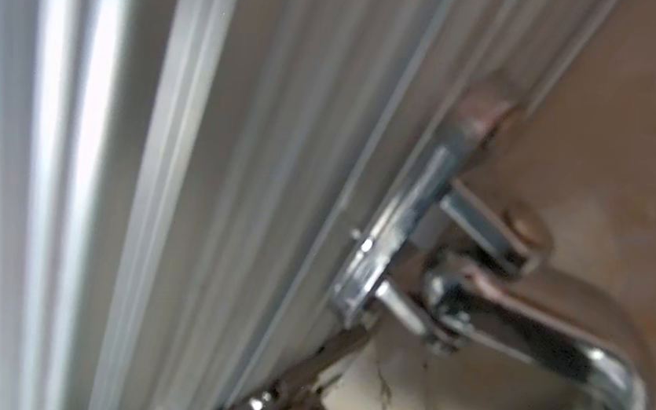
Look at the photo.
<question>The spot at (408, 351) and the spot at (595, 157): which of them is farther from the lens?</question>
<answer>the spot at (408, 351)</answer>
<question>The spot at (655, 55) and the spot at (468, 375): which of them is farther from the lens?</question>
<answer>the spot at (468, 375)</answer>
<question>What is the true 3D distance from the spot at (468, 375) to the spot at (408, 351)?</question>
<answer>approximately 13 mm</answer>
